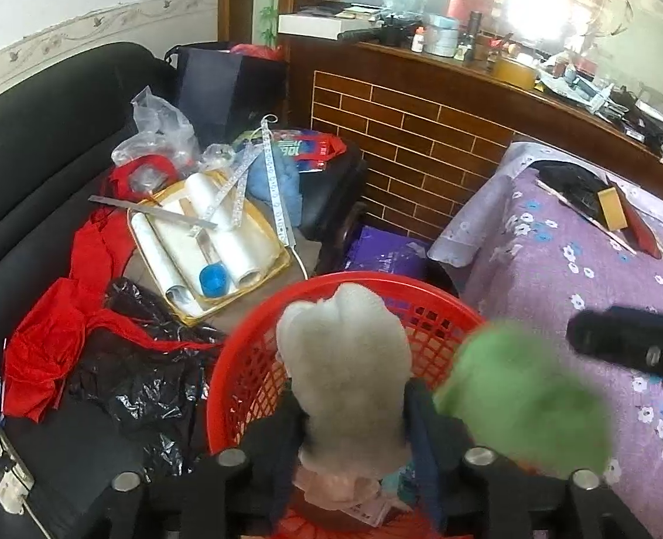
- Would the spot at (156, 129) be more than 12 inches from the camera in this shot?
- Yes.
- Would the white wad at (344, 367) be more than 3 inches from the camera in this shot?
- Yes.
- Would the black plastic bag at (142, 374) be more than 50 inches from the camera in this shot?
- No.
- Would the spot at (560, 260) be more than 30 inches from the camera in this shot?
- No.
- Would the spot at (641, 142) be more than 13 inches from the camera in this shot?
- Yes.
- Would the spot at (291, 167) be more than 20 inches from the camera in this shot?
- Yes.
